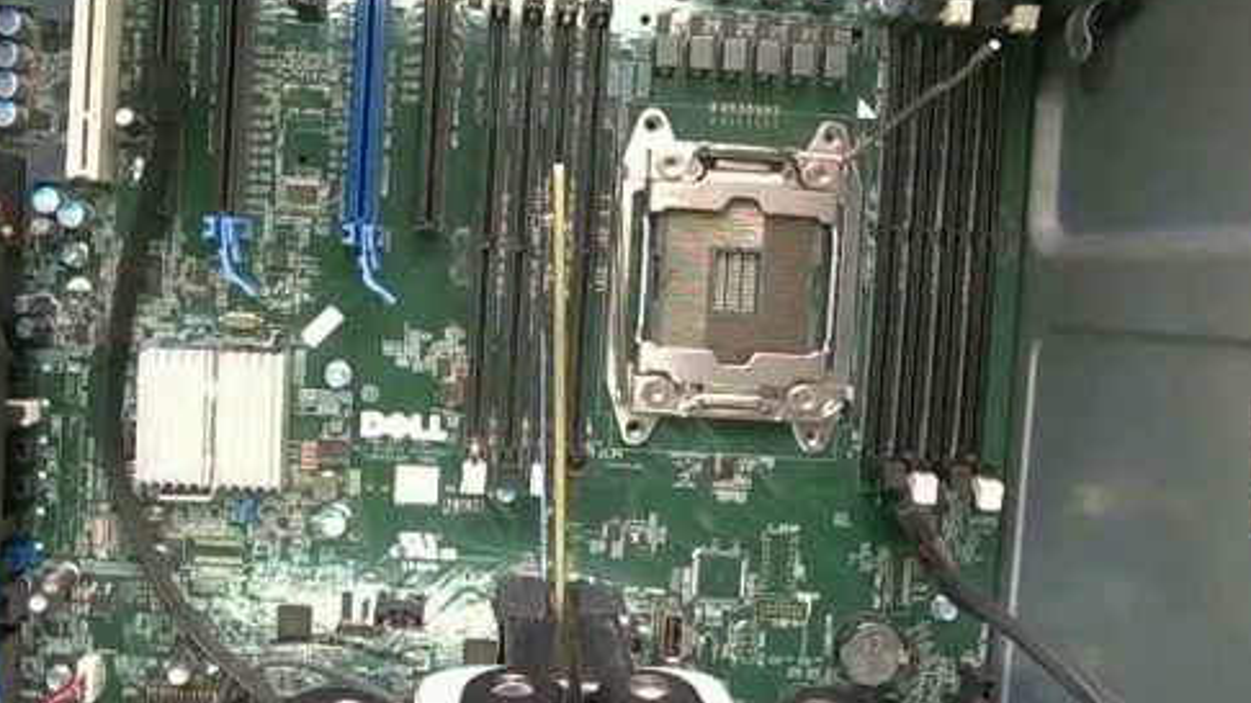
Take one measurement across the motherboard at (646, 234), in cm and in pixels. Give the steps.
Actual size ≈ 30.3 cm
Endpoints: (29, 220), (1017, 243)
Apparent size = √((1017 − 29)² + (243 − 220)²) = 988 px
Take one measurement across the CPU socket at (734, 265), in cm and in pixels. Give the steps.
Actual size ≈ 8.3 cm
Endpoints: (725, 418), (742, 149)
Apparent size = √((742 − 725)² + (418 − 149)²) = 270 px
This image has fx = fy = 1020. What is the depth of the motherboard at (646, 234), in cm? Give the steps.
Distance = focal length × actual size ÷ apparent size = 1020 × 30.3 ÷ 988 = 31.3 cm
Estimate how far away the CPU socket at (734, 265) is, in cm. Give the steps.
Distance = focal length × actual size ÷ apparent size = 1020 × 8.3 ÷ 270 = 31.4 cm
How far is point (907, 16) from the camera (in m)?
0.31
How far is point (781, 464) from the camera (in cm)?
31.9
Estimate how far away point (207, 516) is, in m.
0.31
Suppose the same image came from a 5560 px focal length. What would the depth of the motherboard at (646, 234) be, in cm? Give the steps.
Distance = focal length × actual size ÷ apparent size = 5560 × 30.3 ÷ 988 = 170.5 cm
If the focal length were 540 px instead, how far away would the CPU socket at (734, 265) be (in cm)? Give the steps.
Distance = focal length × actual size ÷ apparent size = 540 × 8.3 ÷ 270 = 16.6 cm
